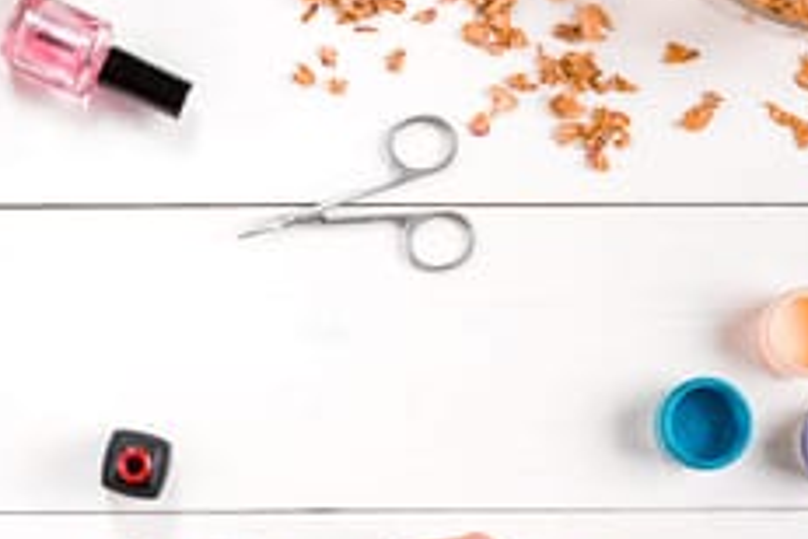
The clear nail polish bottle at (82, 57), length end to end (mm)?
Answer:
About 78 millimeters.
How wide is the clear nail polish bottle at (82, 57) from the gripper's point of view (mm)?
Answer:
I'd put it at 33 millimeters.
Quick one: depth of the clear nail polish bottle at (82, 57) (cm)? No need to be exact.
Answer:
77 centimeters or so.
